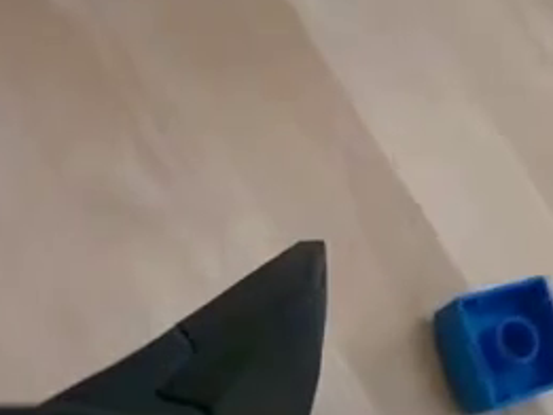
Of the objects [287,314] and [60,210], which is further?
[60,210]

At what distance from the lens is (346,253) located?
8.56 inches

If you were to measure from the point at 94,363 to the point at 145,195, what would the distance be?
4.9 centimetres

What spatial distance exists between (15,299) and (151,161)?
5.2 cm

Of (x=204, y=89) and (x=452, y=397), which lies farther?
(x=204, y=89)

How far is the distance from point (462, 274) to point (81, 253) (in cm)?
11.5

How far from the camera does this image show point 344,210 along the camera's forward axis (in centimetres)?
22.3

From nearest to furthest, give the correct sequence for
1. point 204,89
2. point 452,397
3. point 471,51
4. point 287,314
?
point 287,314 → point 452,397 → point 204,89 → point 471,51

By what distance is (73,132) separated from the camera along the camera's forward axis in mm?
217

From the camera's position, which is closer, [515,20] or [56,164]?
[56,164]

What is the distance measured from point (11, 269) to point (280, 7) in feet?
0.406

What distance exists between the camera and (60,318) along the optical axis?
196 mm

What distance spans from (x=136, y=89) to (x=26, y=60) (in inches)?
1.30

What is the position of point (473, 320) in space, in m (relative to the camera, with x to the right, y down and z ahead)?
(0.057, 0.033, 0.196)

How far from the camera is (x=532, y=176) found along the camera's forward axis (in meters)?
0.242

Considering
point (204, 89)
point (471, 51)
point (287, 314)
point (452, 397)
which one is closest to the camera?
point (287, 314)

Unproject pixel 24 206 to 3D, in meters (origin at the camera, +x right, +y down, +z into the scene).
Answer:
(-0.068, -0.001, 0.206)

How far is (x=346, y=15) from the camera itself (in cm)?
25.4

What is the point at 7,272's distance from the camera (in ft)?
0.650

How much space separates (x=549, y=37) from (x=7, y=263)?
8.45 inches

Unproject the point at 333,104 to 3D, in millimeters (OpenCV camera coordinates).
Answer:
(20, -36, 237)

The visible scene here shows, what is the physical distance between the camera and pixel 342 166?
22.9 cm

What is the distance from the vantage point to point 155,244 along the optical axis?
20.8cm
